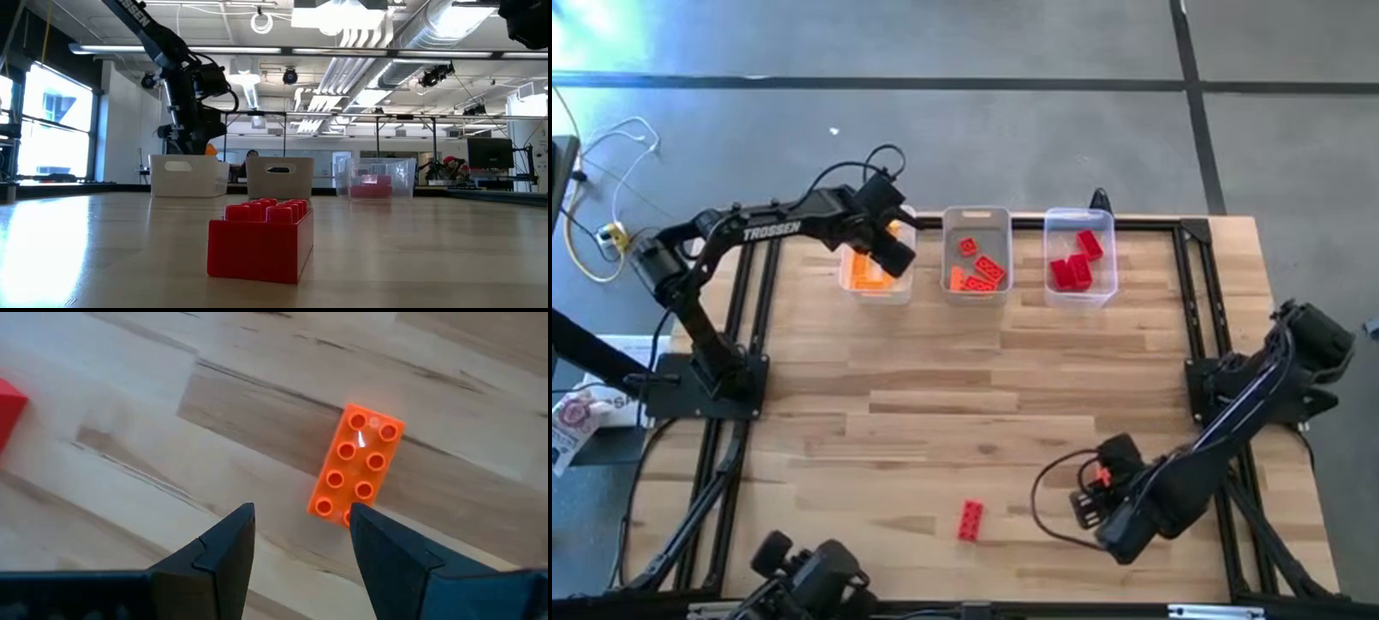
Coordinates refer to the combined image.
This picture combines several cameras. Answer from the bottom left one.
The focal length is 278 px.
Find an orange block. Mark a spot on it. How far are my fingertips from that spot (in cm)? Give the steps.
Where the fingertips would meet: pixel (305, 513), depth ≈ 10.9 cm
Orange block: pixel (356, 466), depth ≈ 14.5 cm
Ahead = object depth - fingertip depth = 14.5 - 10.9 = 3.6 cm
Right of the fingertips ≈ 3.0 cm
Down from the fingertips ≈ -1.9 cm
Total distance = √(ahead² + right² + down²) = √(3.6² + 3.0² + (-1.9)²) = 5.1 cm
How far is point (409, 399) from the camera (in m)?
0.16
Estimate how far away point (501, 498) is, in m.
0.16
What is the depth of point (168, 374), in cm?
17.4
